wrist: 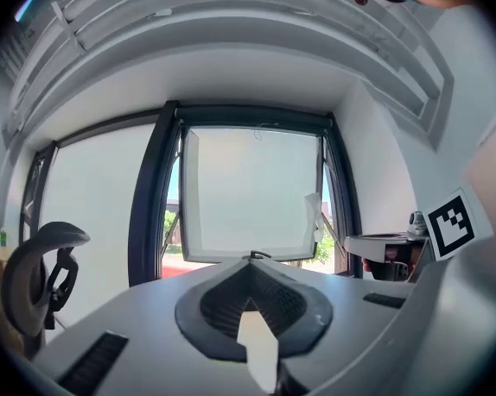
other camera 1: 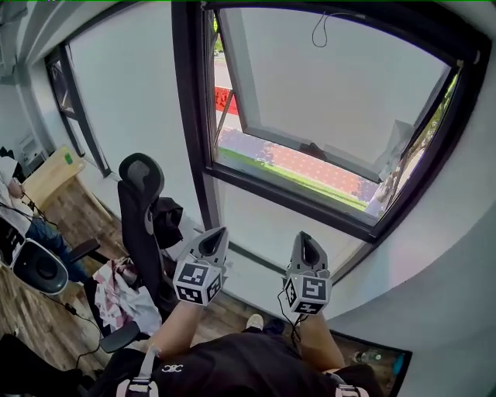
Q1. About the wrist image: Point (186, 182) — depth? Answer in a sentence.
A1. That's 680 mm.

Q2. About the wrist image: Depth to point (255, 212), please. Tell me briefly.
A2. Approximately 728 mm.

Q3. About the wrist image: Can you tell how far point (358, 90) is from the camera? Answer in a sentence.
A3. That's 381 mm.

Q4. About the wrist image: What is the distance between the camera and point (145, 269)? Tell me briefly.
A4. Roughly 386 mm.

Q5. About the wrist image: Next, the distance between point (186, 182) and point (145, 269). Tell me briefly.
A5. Estimated: 463 mm.

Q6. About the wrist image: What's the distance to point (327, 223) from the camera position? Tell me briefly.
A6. Depth: 646 mm.

